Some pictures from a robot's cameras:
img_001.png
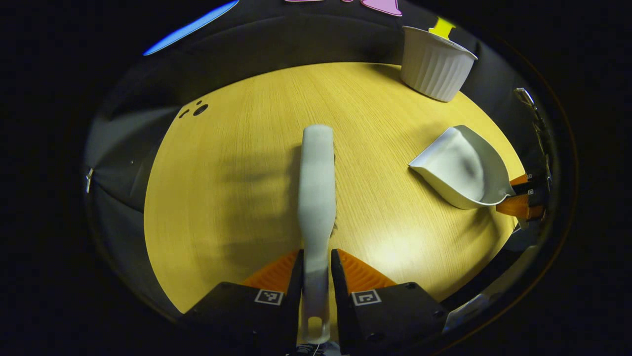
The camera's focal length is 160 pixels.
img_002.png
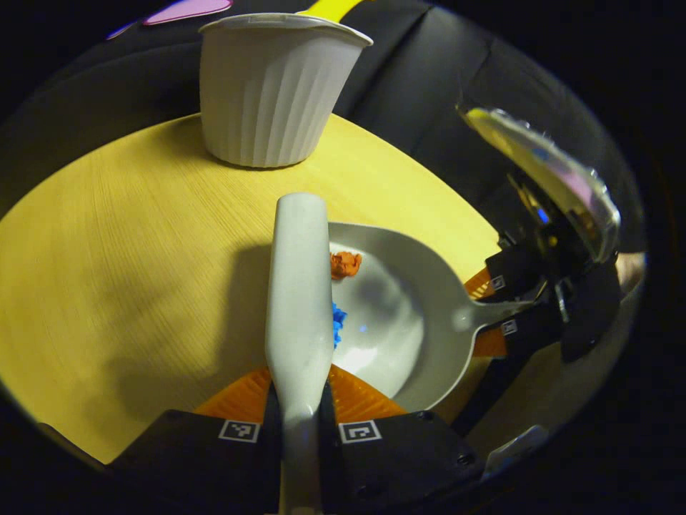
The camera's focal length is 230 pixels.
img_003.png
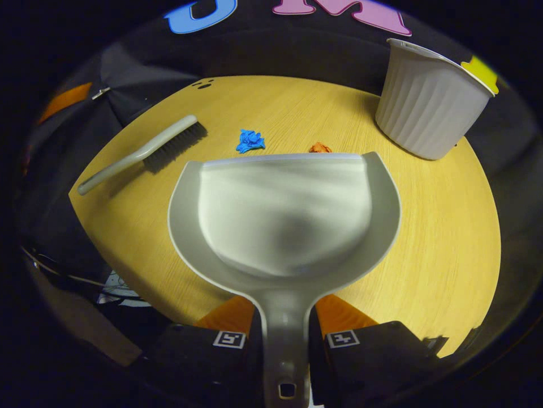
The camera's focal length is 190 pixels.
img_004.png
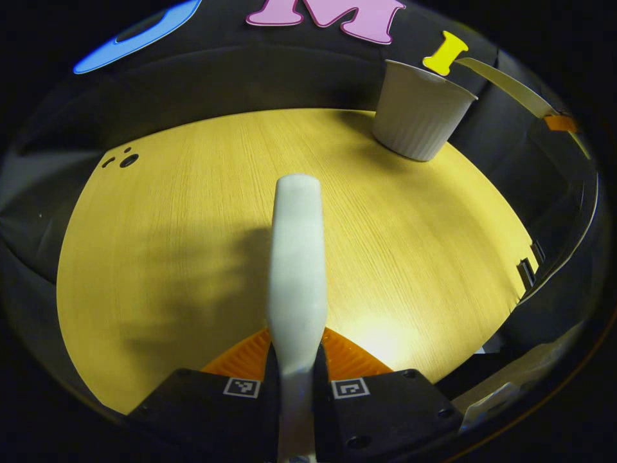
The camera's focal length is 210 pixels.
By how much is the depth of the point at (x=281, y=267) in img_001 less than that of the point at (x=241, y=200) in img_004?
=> 0.140 metres
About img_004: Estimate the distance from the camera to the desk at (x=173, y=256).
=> 0.186 metres
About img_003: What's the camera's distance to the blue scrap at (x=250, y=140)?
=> 0.280 metres
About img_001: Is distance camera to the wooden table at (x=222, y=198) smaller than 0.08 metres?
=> no
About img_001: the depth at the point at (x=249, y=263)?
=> 0.139 metres
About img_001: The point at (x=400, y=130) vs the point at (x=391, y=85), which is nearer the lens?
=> the point at (x=400, y=130)
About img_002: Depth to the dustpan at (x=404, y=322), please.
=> 0.211 metres
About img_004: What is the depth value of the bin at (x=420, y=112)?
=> 0.266 metres
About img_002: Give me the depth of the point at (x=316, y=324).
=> 0.107 metres
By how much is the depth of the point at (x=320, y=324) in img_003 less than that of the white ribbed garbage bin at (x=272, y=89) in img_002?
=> 0.071 metres
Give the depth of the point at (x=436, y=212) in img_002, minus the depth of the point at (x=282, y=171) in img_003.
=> 0.184 metres
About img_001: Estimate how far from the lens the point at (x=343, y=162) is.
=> 0.188 metres
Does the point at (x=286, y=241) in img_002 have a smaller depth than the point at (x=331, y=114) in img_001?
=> yes
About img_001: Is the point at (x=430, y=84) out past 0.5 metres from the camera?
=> no
